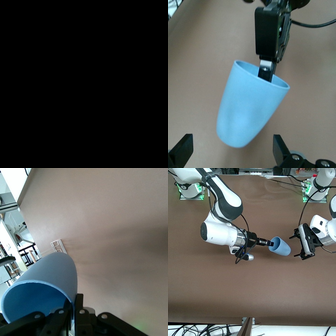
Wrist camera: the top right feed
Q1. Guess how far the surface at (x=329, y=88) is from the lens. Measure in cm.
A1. 61.7 centimetres, roughly.

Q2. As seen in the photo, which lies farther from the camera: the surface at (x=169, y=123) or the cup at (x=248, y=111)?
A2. Looks like the surface at (x=169, y=123).

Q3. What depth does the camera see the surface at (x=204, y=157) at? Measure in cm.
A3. I'd say 39.6 centimetres.

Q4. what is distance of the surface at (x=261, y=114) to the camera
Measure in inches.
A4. Roughly 9.0 inches.

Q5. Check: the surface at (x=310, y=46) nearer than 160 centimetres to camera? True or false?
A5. True

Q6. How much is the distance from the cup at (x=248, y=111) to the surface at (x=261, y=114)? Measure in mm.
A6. It comes to 22 millimetres.

